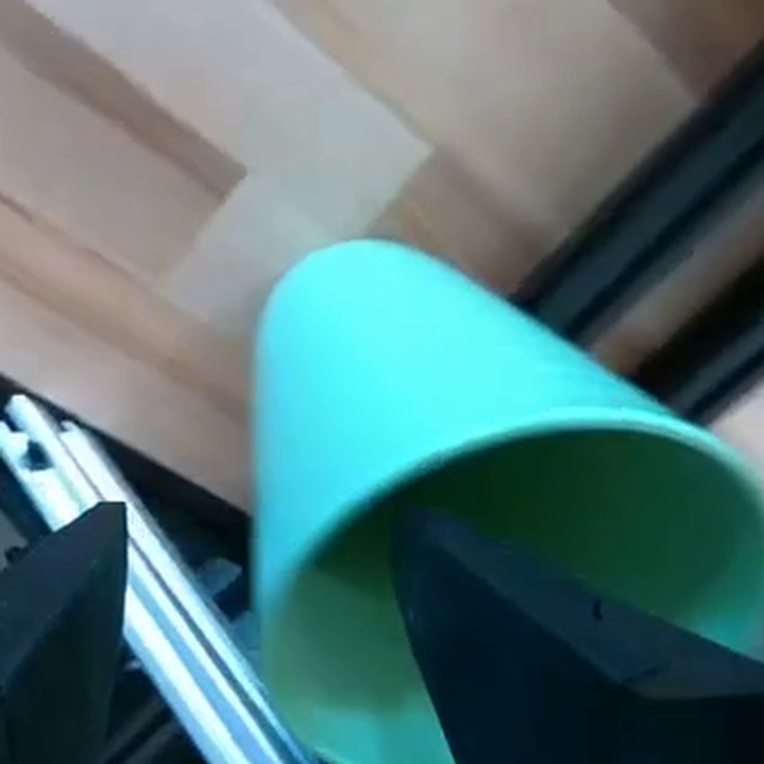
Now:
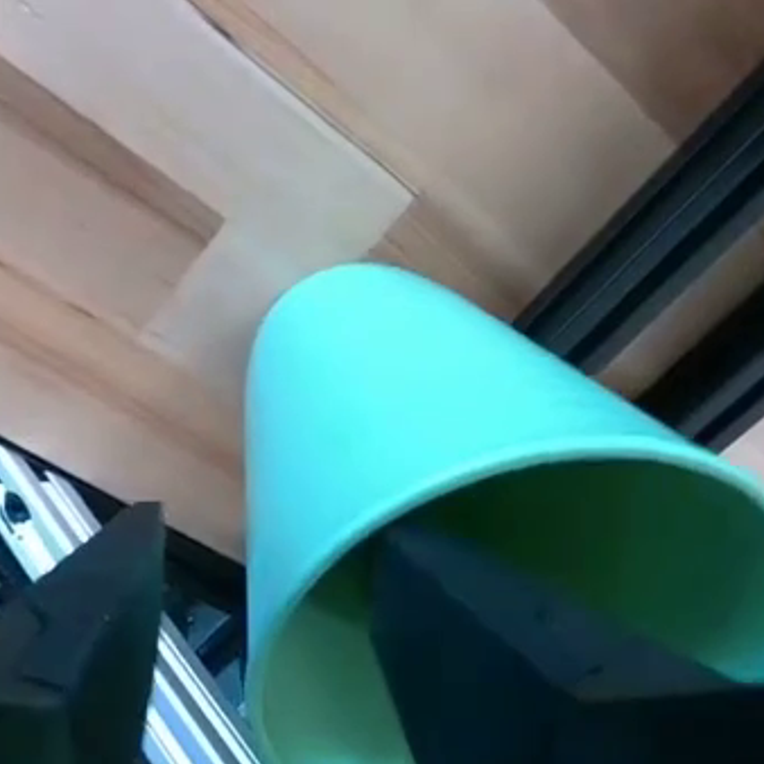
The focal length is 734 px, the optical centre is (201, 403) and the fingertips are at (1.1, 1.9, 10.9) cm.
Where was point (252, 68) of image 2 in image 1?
[273, 12]
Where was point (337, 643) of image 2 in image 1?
[346, 605]
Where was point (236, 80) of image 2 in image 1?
[258, 26]
